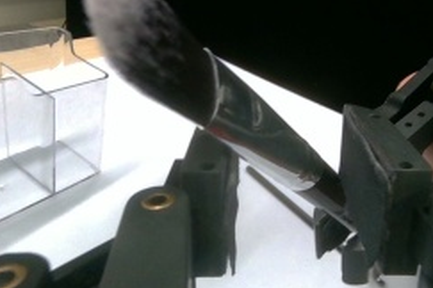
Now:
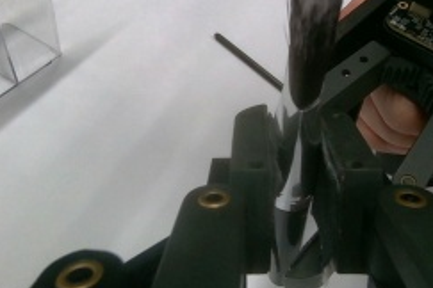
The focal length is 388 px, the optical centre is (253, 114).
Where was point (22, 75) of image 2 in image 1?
[60, 186]
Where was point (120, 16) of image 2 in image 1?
[159, 145]
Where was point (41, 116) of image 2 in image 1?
[68, 228]
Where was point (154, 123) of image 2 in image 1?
hidden
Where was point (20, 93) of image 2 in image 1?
[53, 203]
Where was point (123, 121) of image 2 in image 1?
hidden
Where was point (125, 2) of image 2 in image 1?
[166, 134]
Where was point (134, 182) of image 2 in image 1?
out of view
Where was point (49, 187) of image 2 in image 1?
out of view
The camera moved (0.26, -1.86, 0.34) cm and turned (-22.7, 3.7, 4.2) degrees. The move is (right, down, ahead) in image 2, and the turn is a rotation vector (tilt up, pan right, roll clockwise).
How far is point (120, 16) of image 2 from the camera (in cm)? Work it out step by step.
Same point in image 1: (159, 145)
Lens distortion: small
Without the rotation = (159, 145) rotated by (22.7, -3.7, -4.2) degrees = (124, -5)
Shift in y = -5 - 16 = -21 px
Pixels from centre = -5 - 114 = -119 px
Depth = (focal length * move down - pixels from centre * move ahead) / shift = (388 * (-1.86) - (-119) * 0.34) / (-21) = (-721.68 - (-40.46)) / (-21) = -681.22 / (-21) = 32.4 cm
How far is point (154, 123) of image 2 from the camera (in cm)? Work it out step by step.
Same point in image 1: hidden, so can't triangulate
Estimated depth ~ 27.1 cm
